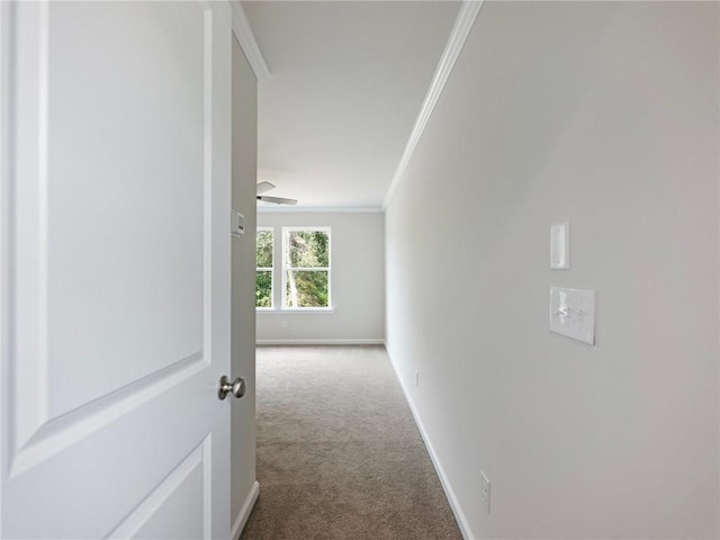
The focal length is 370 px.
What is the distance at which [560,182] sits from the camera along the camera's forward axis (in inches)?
34.8

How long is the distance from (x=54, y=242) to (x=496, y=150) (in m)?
1.23

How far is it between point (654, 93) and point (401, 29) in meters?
1.29

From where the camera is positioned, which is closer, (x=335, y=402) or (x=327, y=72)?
(x=327, y=72)

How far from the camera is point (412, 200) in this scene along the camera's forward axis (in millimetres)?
3307

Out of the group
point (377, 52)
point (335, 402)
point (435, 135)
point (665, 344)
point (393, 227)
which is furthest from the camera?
point (393, 227)

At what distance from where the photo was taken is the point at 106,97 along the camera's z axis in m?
0.57

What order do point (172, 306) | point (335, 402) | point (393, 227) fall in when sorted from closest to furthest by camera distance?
point (172, 306) < point (335, 402) < point (393, 227)

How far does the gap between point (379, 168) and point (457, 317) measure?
2.46m

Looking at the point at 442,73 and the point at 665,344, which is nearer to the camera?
the point at 665,344

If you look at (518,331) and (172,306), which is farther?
(518,331)

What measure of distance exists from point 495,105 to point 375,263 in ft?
16.4

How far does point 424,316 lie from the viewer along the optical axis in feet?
8.93

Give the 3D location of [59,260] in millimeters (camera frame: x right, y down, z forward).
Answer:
(-394, -13, 481)

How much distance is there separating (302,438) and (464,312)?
1.69 metres

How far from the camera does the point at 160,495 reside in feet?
2.29

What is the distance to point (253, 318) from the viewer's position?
73.0 inches

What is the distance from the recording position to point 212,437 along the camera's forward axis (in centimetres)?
93

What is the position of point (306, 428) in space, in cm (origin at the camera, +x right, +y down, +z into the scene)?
(-42, 123, 285)

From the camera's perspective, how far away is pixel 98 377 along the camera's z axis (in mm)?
549

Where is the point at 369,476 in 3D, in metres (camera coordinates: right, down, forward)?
(0.06, 1.22, 2.17)

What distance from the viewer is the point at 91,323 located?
1.76 feet

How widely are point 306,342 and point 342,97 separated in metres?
4.57
